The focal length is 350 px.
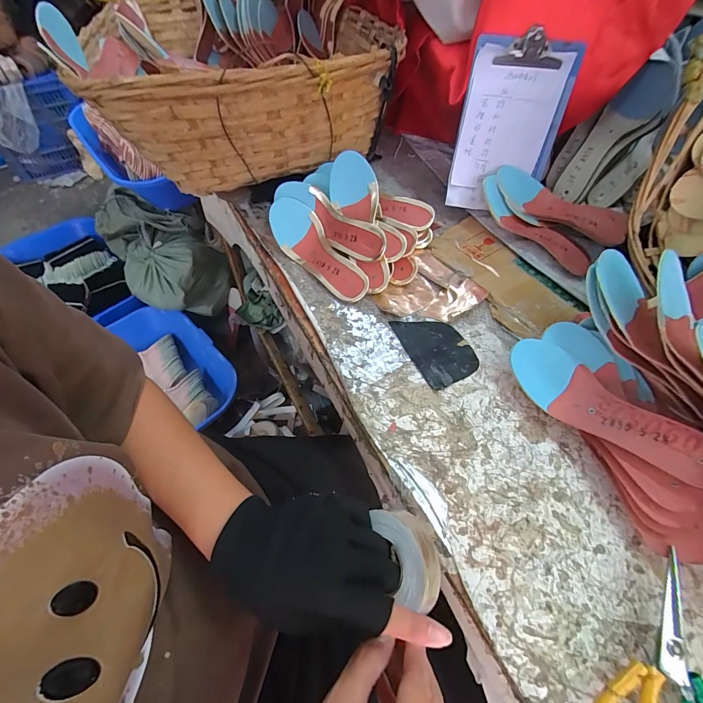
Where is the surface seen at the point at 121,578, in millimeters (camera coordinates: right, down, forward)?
(-146, 144, 224)

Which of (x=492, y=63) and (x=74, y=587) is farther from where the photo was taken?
(x=492, y=63)

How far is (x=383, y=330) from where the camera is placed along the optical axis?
47.1cm

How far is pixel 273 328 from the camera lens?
3.860ft

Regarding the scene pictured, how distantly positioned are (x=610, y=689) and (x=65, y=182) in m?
2.79

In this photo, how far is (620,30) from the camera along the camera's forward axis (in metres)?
0.47

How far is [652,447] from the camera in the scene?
1.066ft

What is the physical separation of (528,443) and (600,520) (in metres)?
0.09

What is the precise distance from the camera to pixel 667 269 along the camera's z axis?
0.35 meters

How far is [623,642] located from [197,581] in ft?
1.18

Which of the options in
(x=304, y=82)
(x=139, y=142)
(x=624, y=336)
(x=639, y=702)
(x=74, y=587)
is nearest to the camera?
(x=74, y=587)

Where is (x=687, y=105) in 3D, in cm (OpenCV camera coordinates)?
(33.1, -24.2, 34.7)

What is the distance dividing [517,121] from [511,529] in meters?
0.54

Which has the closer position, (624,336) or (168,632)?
(168,632)

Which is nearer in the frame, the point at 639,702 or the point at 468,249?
the point at 639,702

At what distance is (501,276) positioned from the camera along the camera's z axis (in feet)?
1.69

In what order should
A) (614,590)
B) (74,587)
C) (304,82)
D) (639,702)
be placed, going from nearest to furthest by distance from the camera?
1. (74,587)
2. (639,702)
3. (614,590)
4. (304,82)

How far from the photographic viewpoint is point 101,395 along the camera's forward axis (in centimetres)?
30.5

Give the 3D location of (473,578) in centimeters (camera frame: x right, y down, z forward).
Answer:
(10.8, 20.1, 31.3)

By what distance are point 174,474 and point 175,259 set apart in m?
1.01

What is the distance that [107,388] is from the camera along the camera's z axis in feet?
1.03

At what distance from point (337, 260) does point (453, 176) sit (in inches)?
9.82

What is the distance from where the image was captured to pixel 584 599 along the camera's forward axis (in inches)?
12.02
